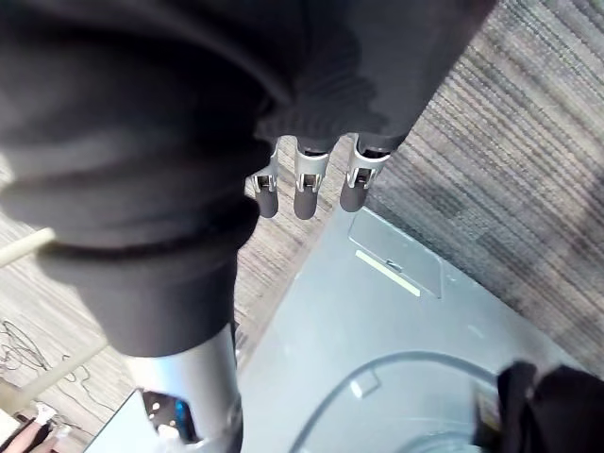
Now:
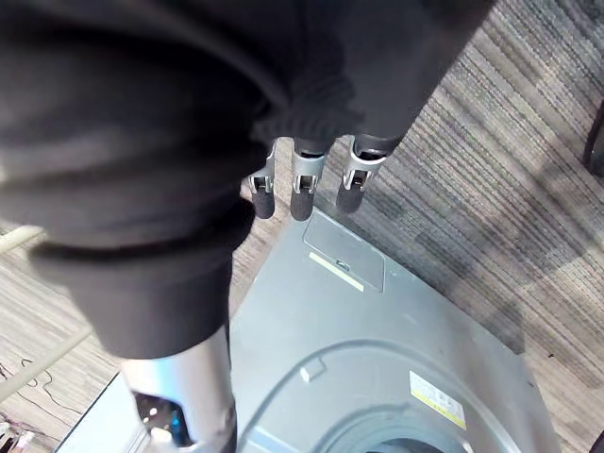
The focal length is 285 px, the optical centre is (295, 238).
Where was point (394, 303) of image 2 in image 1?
[454, 312]
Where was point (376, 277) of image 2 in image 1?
[432, 282]
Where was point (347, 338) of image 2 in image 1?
[403, 349]
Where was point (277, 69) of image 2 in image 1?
on the gripper
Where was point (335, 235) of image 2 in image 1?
[383, 234]
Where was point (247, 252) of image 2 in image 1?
[283, 254]
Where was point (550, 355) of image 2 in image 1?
out of view
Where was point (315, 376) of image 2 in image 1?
[368, 391]
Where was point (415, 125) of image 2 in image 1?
[481, 108]
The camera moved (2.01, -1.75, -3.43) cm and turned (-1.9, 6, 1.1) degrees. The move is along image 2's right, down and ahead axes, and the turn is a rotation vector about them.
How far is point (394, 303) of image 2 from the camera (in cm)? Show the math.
In image 1: (454, 312)
Lens distortion: small
Without the rotation = (454, 312) rotated by (1.9, -6, -1.1) degrees = (417, 296)
Parallax in x = 417 − 394 = 23 px
Pixels from centre = 417 − 295 = 122 px
Depth = (focal length × move right − pixels from centre × move ahead) ÷ parallax = (285 × 2.01 − 122 × (-3.43)) ÷ 23 = (572.85 − (-418.46)) ÷ 23 = 991.31 ÷ 23 = 43.1 cm
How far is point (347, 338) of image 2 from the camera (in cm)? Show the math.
In image 1: (403, 349)
Lens distortion: small
Without the rotation = (403, 349) rotated by (1.9, -6, -1.1) degrees = (371, 333)
Parallax in x = 371 − 347 = 24 px
Pixels from centre = 371 − 295 = 76 px
Depth = (focal length × move right − pixels from centre × move ahead) ÷ parallax = (285 × 2.01 − 76 × (-3.43)) ÷ 24 = (572.85 − (-260.68)) ÷ 24 = 833.53 ÷ 24 = 34.7 cm
